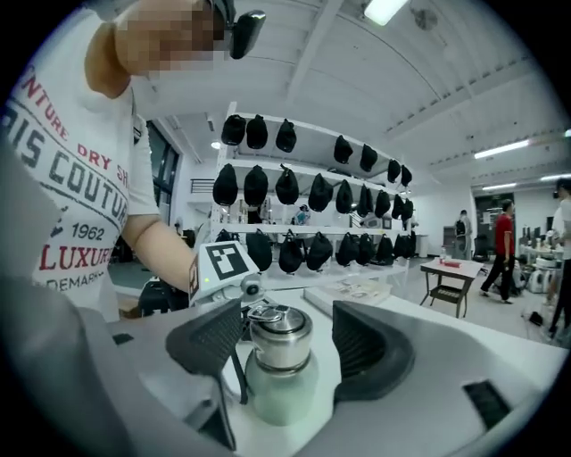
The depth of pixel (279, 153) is 130 centimeters.
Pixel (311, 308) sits 35 centimeters from the camera.
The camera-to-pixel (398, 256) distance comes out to 112 centimeters.
